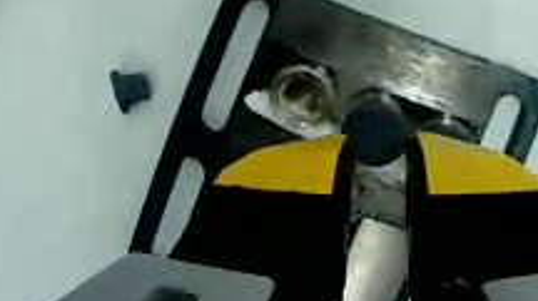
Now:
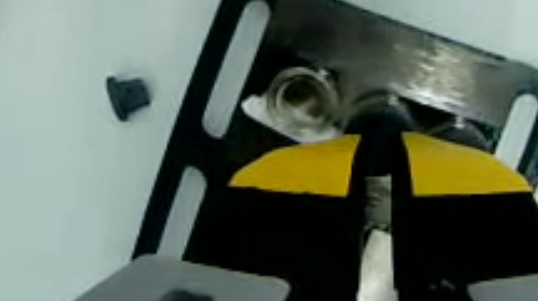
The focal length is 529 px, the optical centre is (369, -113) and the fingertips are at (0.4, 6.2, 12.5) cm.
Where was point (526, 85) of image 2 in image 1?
[509, 87]
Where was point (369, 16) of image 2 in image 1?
[363, 18]
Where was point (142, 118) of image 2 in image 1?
[143, 110]
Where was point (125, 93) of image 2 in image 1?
[129, 86]
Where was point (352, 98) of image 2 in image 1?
[348, 94]
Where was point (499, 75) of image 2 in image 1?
[484, 77]
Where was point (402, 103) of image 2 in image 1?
[393, 100]
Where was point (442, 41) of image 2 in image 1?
[431, 43]
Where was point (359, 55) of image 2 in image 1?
[354, 55]
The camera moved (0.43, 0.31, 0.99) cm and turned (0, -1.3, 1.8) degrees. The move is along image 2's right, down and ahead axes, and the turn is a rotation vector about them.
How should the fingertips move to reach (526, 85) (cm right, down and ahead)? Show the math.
Same point in image 1: (509, 87)
Lens distortion: too large to triangulate
Depth by eye ~ 18.0 cm
Right of the camera ~ 5.8 cm
Down from the camera ~ 7.3 cm
Offset = (right, down, depth) - fingertips = (5.8, 7.3, 18.0) - (0.4, 6.2, 12.5) = (5.4, 1.1, 5.5) cm
Between the fingers? no
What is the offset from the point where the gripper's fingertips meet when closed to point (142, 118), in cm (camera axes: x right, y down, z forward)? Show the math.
Same point in image 1: (143, 110)
Lens distortion: too large to triangulate
Depth by eye ~ 18.6 cm
Right of the camera ~ -9.2 cm
Down from the camera ~ 9.4 cm
Offset = (right, down, depth) - fingertips = (-9.2, 9.4, 18.6) - (0.4, 6.2, 12.5) = (-9.6, 3.2, 6.1) cm
Between the fingers? no
